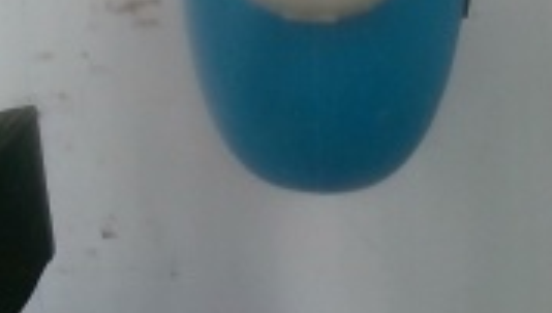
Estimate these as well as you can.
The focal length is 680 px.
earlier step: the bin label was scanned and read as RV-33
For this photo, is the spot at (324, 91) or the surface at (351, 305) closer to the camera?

the spot at (324, 91)

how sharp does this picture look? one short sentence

it's a bit soft and blurry, without much fine detail.

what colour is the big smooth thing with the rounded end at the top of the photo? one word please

blue

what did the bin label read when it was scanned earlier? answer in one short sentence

the bin label read RV-33.

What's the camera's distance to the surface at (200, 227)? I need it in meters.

0.371 m

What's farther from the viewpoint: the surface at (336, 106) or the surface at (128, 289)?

the surface at (128, 289)

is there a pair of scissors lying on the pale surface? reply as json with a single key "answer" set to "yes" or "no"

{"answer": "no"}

